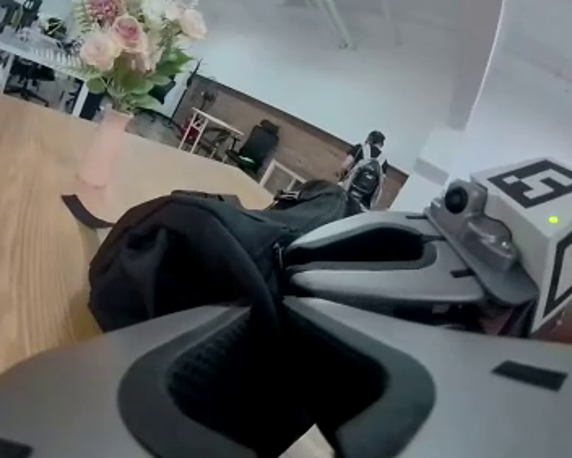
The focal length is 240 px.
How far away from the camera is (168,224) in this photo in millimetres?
125

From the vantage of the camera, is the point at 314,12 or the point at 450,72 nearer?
the point at 450,72

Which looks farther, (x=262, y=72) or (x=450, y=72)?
(x=262, y=72)

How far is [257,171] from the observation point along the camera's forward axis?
12.130ft

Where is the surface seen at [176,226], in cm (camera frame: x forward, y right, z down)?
(12.3, -5.8, 0.0)

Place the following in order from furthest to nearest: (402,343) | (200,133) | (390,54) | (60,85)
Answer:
(200,133)
(390,54)
(60,85)
(402,343)

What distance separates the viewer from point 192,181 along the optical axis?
2.015 ft

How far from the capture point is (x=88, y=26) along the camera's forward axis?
0.492 feet

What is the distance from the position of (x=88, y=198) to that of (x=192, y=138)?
3.764 m

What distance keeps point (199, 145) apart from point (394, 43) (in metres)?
3.368

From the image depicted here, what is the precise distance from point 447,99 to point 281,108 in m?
2.397

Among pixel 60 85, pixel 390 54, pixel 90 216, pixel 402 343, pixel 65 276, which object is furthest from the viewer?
pixel 390 54

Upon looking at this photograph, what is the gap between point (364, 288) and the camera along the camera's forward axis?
11.7cm

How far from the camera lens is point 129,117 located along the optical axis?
1.034 ft

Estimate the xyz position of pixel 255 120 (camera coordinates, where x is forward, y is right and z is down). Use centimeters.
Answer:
(384.7, -49.6, -181.9)

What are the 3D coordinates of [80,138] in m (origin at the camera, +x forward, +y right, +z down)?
(0.416, -0.459, -0.184)

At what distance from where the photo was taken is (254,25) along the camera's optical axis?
12.247 ft

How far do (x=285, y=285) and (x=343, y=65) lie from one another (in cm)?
392.4

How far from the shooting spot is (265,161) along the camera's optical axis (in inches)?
145.20

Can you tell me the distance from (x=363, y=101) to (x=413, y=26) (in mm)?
1256

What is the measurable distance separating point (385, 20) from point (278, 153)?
247.7cm

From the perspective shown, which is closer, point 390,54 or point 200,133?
point 390,54

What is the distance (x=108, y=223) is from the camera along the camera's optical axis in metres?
0.286
